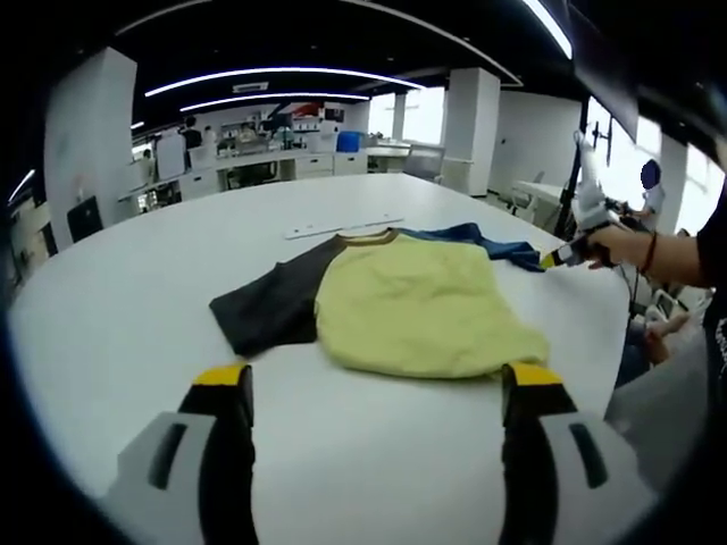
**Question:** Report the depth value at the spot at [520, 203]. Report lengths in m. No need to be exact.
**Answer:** 2.64m

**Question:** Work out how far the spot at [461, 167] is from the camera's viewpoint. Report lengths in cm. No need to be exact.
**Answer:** 369cm

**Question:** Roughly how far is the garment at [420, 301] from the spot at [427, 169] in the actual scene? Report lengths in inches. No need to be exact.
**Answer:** 104in

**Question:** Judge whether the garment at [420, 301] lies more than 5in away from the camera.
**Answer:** Yes

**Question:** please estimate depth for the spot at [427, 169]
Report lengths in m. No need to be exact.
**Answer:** 2.61m

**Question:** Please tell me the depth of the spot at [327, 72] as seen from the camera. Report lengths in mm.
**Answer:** 4025mm

